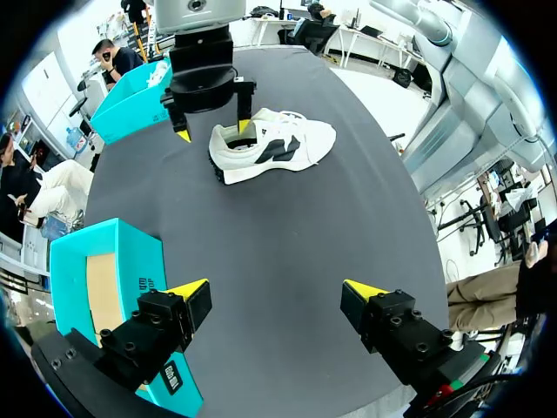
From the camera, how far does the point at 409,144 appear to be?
27.51 inches

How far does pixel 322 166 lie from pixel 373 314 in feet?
1.236

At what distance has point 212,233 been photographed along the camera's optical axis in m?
0.338

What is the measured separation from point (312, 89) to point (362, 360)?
799mm

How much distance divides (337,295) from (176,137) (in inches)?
21.72

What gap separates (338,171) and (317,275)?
0.242 m

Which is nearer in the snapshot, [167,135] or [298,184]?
[298,184]

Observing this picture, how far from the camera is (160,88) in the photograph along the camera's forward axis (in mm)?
348

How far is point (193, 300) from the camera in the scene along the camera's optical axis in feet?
0.254

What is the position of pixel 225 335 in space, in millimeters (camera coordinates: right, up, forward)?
(-92, -221, 270)

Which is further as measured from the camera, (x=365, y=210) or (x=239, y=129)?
(x=365, y=210)

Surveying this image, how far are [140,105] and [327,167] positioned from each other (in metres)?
0.566

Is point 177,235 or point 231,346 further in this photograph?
point 177,235

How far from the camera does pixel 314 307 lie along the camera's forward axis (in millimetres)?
299

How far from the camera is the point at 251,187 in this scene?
37.9 cm

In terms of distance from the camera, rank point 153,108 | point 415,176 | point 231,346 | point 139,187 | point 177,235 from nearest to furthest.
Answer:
1. point 231,346
2. point 177,235
3. point 139,187
4. point 153,108
5. point 415,176

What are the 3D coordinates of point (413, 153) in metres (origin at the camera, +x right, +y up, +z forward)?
(0.608, 0.266, 0.620)

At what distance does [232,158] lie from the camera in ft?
1.063

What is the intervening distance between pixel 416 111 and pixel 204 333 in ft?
10.997

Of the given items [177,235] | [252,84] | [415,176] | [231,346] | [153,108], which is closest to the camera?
[252,84]

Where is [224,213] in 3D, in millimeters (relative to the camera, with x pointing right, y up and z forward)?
(-105, -1, 354)

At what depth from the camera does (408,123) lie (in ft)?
5.587

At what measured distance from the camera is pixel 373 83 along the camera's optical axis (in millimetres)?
2037
